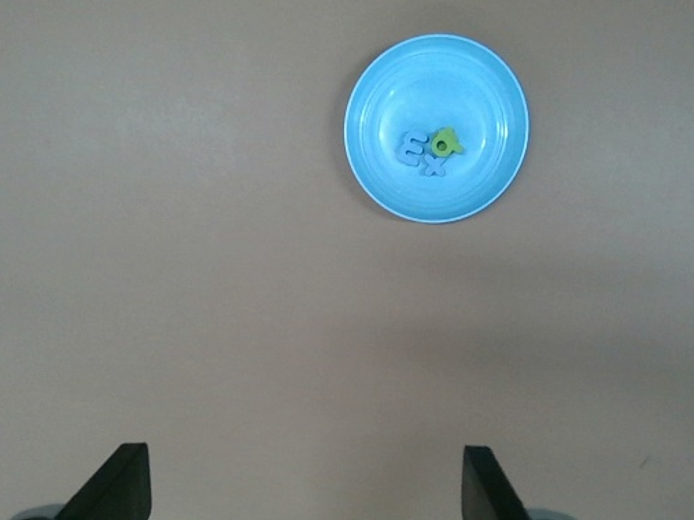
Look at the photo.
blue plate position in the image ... <499, 84>
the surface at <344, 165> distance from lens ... 612 millimetres
